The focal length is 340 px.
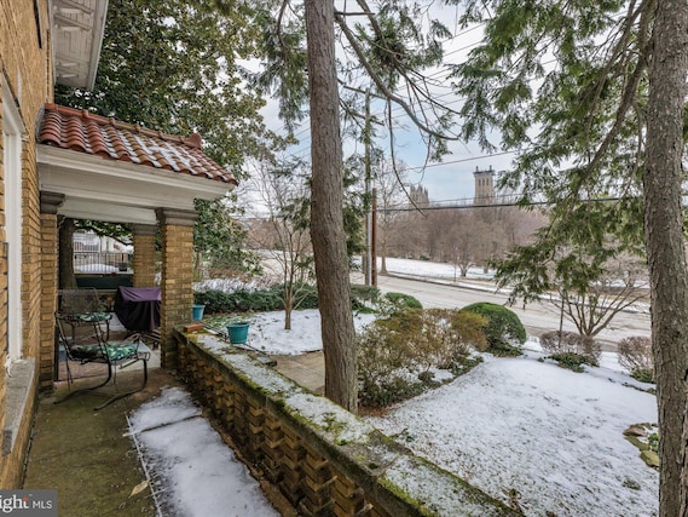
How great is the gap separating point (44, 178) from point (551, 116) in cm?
611

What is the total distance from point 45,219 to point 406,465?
14.5ft

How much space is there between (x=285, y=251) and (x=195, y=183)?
489cm

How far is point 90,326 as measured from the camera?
5947mm

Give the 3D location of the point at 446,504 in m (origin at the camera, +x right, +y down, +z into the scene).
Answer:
(0.41, 0.96, 1.33)

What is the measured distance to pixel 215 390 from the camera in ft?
11.2

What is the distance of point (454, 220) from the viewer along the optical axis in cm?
2486

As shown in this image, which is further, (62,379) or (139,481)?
(62,379)

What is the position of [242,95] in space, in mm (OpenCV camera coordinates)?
(-2739, -4442, 9507)

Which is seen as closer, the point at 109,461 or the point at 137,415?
the point at 109,461

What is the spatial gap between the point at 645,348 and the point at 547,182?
467 centimetres

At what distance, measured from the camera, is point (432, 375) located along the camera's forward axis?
20.4 ft

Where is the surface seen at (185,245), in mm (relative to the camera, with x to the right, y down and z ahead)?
(-2022, -171, 4524)

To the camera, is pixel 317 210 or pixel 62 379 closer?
pixel 317 210

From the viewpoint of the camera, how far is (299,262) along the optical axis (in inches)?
364

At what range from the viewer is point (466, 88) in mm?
4172

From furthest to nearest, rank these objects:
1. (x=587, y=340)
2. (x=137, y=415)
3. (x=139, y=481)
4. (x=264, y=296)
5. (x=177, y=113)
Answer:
(x=264, y=296) → (x=177, y=113) → (x=587, y=340) → (x=137, y=415) → (x=139, y=481)

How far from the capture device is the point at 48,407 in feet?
11.8

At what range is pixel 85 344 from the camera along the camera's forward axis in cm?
494

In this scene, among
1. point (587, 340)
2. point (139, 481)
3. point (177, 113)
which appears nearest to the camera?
point (139, 481)

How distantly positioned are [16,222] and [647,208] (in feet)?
16.0

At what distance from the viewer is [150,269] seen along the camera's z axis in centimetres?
802

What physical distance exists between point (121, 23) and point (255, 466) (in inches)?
356
